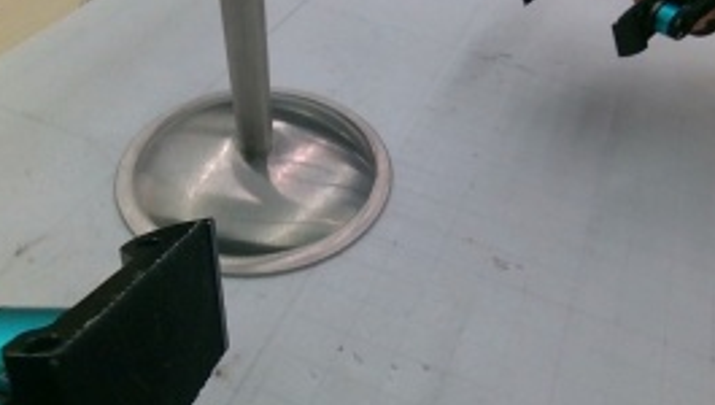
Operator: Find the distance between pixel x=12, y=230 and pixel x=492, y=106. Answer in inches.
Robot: About 11.3 inches.
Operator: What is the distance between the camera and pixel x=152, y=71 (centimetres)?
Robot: About 39.9 centimetres.
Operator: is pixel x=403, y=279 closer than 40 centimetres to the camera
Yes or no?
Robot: Yes.
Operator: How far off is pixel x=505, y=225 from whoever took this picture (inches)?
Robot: About 12.6 inches.
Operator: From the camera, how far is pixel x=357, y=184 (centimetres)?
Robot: About 33.2 centimetres.
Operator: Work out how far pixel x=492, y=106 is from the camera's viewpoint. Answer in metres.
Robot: About 0.396 metres.
